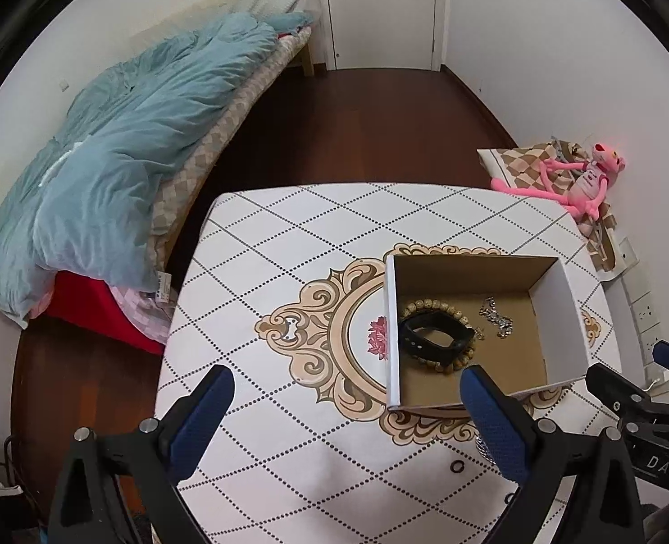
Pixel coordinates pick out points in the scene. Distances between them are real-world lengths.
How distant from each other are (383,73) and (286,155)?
1.312 metres

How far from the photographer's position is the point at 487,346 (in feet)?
0.776

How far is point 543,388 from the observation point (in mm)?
151

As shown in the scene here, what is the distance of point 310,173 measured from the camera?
3.563 ft

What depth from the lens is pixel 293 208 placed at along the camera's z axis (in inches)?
14.18

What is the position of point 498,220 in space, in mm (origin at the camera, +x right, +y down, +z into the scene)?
(217, -72, 319)

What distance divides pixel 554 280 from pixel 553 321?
0.137 feet

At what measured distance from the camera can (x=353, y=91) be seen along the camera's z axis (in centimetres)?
153.4

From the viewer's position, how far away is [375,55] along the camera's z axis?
66.90 inches

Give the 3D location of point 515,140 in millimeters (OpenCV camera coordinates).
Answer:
(855, -644, 1006)

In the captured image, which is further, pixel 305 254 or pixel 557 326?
pixel 305 254

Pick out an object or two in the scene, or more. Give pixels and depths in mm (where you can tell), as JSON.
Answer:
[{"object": "table", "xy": [298, 251], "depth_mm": 321}, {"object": "black wristband", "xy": [436, 339]}, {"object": "wooden bead bracelet", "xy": [422, 305]}, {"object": "blue duvet", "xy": [118, 138]}, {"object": "small silver chain", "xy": [497, 316]}, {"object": "open cardboard box", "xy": [391, 332], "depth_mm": 188}]

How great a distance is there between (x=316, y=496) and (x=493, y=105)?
5.634 ft

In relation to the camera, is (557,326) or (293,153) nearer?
(557,326)

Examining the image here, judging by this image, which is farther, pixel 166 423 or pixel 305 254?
pixel 305 254

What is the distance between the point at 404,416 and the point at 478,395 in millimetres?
154

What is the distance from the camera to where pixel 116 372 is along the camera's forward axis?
2.394 ft

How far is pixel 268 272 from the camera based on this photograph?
12.22 inches
